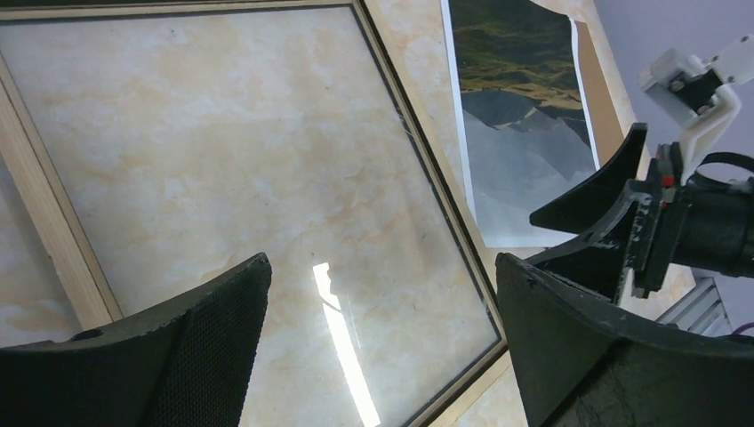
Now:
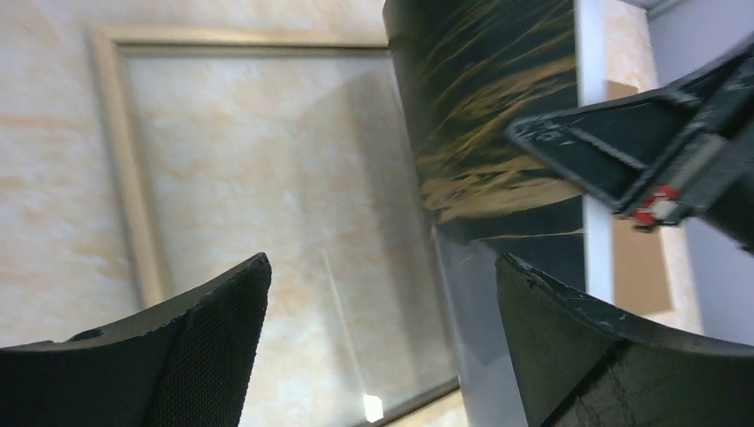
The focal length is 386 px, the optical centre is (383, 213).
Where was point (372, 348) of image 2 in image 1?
[391, 340]
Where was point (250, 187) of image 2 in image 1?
[206, 177]
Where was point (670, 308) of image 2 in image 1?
hidden
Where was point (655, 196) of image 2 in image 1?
moved
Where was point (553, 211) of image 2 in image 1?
moved
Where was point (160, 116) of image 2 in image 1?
[63, 102]
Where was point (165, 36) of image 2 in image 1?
out of view
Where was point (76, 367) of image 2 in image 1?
on the gripper
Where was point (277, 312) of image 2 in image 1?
[273, 324]
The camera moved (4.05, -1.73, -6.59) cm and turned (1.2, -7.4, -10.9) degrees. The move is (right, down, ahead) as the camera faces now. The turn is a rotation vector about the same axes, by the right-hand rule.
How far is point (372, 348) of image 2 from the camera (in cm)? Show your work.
Match in image 1: (391, 340)
Lens distortion: small
Corrected for the turn = (391, 340) rotated by (-1.2, 7.4, 10.9) degrees = (416, 354)
Shift in x = 416 - 372 = 44 px
Pixels from centre = 416 - 383 = 33 px
Depth = (focal length * move right - pixels from centre * move ahead) / shift = (386 * 4.05 - 33 * (-6.59)) / 44 = (1563.3 - (-217.47)) / 44 = 1780.77 / 44 = 40.5 cm
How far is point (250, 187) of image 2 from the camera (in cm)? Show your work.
Match in image 1: (206, 177)
Lens distortion: small
Corrected for the turn = (206, 177) rotated by (-1.2, 7.4, 10.9) degrees = (272, 160)
Shift in y = 160 - 187 = -27 px
Pixels from centre = 160 - 213 = -53 px
Depth = (focal length * move down - pixels from centre * move ahead) / shift = (386 * (-1.73) - (-53) * (-6.59)) / (-27) = (-667.78 - 349.27) / (-27) = -1017.05 / (-27) = 37.7 cm
